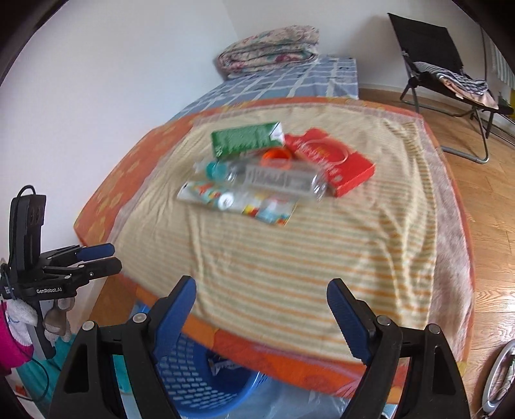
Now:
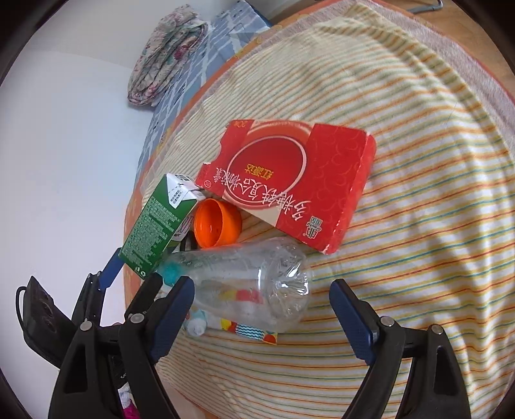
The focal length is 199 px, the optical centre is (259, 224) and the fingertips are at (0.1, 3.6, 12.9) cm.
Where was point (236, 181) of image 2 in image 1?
[308, 150]
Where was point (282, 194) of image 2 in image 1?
[329, 163]
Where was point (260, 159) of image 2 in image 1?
[324, 148]
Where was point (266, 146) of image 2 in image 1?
[329, 146]
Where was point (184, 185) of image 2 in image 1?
[282, 134]
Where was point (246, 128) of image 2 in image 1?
[324, 135]
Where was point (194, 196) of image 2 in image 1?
[282, 142]
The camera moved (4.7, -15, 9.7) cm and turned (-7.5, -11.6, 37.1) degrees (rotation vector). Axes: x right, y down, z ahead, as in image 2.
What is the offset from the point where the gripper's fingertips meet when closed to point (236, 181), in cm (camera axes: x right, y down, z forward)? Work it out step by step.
Match in image 1: (308, 150)
Lens distortion: too large to triangulate
Depth: about 15.2 cm
Right of the camera = (x - centre x) * depth / focal length = (236 - 259) * 15.2 / 199 = -1.8 cm
Down from the camera = (y - centre y) * depth / focal length = (181 - 224) * 15.2 / 199 = -3.3 cm
From the fingertips = (right, down, depth) - fingertips = (-1.8, -3.3, 15.2) - (0.1, 3.6, 12.9) = (-1.9, -6.9, 2.3) cm
Is that point where the fingertips would close? no
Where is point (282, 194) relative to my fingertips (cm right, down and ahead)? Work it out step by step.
Match in image 1: (329, 163)
Lens distortion: too large to triangulate
Depth: about 12.3 cm
Right of the camera = (x - centre x) * depth / focal length = (282 - 259) * 12.3 / 199 = 1.4 cm
Down from the camera = (y - centre y) * depth / focal length = (194 - 224) * 12.3 / 199 = -1.9 cm
From the fingertips = (right, down, depth) - fingertips = (1.4, -1.9, 12.3) - (0.1, 3.6, 12.9) = (1.3, -5.5, -0.6) cm
Is that point where the fingertips would close? no
